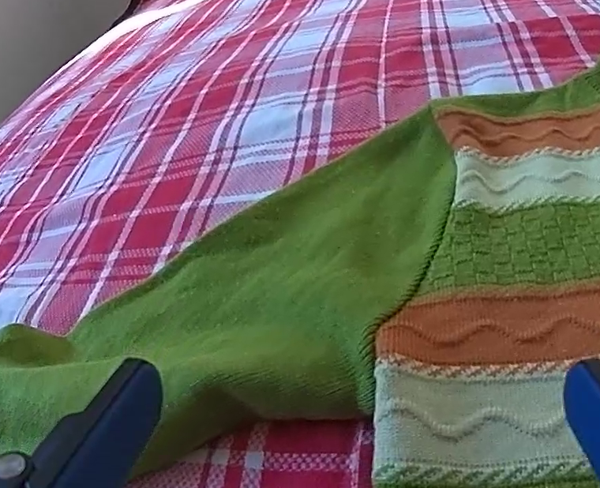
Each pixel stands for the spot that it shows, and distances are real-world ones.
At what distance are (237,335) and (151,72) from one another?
1.479 ft

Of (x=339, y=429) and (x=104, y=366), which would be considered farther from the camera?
(x=104, y=366)

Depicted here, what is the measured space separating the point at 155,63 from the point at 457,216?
502 millimetres

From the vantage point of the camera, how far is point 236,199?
0.285m

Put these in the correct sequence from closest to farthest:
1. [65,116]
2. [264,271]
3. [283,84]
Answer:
1. [264,271]
2. [283,84]
3. [65,116]

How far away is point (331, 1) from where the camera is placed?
570 millimetres

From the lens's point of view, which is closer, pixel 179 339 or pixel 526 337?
pixel 526 337

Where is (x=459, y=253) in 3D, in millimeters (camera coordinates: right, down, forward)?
(64, 4, 187)

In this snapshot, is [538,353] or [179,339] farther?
[179,339]

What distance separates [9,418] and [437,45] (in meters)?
0.391

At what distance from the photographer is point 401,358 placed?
0.148m

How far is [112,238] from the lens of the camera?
29.8 cm

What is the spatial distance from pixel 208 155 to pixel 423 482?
0.268 meters

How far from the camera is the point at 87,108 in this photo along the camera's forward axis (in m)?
0.525

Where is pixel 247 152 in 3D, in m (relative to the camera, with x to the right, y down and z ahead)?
(-0.036, -0.061, 0.320)

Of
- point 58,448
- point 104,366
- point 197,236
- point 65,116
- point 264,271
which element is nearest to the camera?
point 58,448

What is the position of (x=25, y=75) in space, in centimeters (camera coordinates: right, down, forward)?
(-104.4, -60.4, 151.5)

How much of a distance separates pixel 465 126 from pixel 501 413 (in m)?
0.163

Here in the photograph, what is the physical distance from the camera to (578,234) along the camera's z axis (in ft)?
0.581

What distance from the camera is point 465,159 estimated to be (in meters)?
0.226

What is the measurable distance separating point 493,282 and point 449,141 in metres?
0.099

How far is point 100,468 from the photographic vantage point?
0.081 metres

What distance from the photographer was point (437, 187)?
0.228 m
